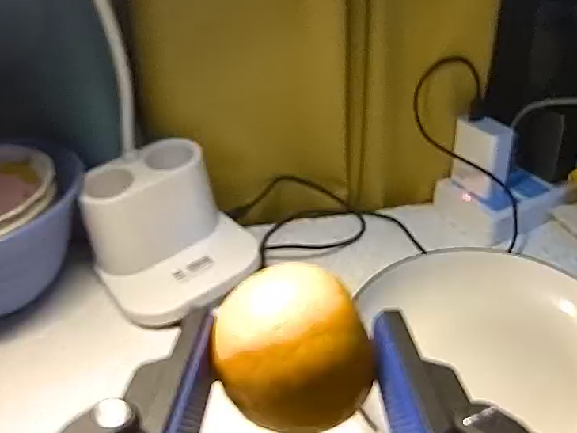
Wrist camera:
[request] In normalised coordinates running from -1 at the left edge to +1 at the right edge, is the white plate at pixel (534, 343)'s horizontal coordinate positive or negative?
[reply] positive
[request] If a hook dragged the white plate at pixel (534, 343) horizontally until it lined up with the picture's centre, would it move right or left?
[reply] left
